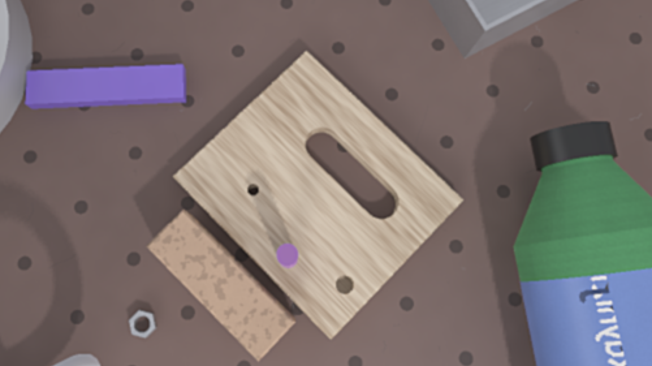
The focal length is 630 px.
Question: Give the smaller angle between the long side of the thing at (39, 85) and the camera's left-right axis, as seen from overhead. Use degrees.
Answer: 3

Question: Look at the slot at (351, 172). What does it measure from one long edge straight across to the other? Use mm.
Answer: 15

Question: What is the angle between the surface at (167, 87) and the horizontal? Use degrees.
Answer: 0

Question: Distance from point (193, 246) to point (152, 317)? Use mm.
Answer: 38

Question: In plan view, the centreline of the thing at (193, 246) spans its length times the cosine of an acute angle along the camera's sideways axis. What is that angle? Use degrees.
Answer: 44

